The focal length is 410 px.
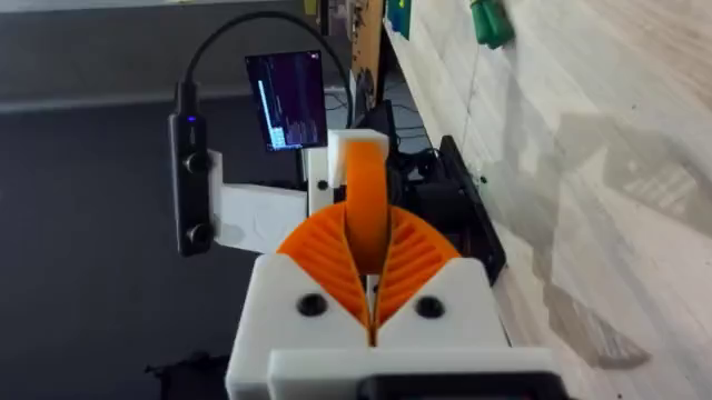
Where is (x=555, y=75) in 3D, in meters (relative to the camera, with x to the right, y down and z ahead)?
(0.150, -0.092, 0.312)

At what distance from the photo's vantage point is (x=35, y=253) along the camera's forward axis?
2.520 m

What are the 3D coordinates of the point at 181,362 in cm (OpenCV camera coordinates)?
(-82.2, 77.7, 187.0)

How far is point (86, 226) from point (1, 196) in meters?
0.733

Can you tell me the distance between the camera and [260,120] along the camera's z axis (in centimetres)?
247.3

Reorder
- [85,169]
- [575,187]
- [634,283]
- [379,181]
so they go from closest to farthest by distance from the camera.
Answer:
1. [379,181]
2. [634,283]
3. [575,187]
4. [85,169]

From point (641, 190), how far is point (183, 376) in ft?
6.685

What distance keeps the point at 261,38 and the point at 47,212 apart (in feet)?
6.899

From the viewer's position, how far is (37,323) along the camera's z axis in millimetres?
2204

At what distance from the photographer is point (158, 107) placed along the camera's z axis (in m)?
3.681

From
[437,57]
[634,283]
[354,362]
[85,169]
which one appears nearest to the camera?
[354,362]

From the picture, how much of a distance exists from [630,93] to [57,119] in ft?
14.031

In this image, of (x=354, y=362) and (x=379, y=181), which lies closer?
(x=354, y=362)

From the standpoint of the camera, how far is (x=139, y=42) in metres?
3.445

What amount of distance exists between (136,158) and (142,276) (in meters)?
1.160

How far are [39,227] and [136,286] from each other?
2.952ft

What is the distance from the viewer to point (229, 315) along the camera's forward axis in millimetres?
2282

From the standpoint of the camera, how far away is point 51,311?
2.258 meters

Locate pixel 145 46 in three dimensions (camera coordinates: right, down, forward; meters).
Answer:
(-1.840, -1.270, 3.472)

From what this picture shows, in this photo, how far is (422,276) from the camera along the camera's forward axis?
0.159m

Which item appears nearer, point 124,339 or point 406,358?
point 406,358

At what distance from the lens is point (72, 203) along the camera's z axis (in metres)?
2.822
